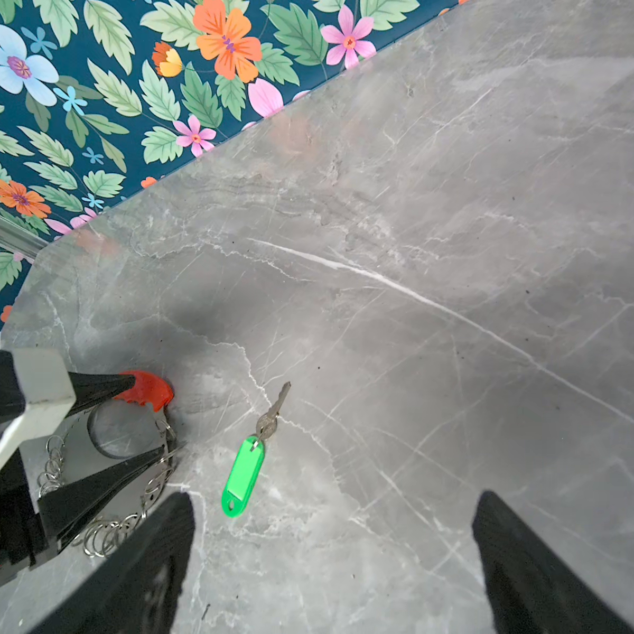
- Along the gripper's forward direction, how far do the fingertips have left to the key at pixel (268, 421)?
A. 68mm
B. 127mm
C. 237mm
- B
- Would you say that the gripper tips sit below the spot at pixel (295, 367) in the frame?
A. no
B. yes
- B
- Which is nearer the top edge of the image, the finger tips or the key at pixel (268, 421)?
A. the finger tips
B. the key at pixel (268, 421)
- B
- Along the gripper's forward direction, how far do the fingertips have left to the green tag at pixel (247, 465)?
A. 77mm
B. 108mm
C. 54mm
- B
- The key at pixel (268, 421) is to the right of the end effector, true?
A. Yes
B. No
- B
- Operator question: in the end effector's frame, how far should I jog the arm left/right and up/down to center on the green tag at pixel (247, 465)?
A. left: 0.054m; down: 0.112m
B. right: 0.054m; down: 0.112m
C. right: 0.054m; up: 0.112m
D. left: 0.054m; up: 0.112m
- A
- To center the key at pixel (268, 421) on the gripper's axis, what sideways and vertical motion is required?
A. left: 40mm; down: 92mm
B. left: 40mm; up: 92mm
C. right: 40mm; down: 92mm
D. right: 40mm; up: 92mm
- A
